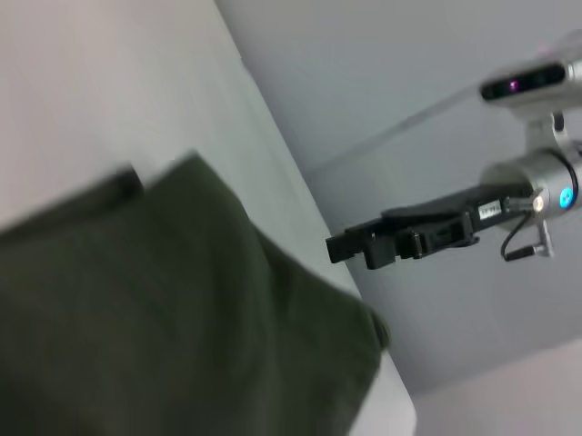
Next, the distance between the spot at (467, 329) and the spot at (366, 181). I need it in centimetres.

It's about 25.6 centimetres.

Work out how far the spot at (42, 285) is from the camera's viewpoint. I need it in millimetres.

Looks like 237 millimetres.

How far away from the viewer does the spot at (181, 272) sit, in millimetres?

That's 323 millimetres.

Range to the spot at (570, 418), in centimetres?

Estimated at 90.1 centimetres.

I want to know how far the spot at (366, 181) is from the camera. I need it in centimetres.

80.9 centimetres from the camera.

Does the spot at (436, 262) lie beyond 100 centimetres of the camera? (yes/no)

No

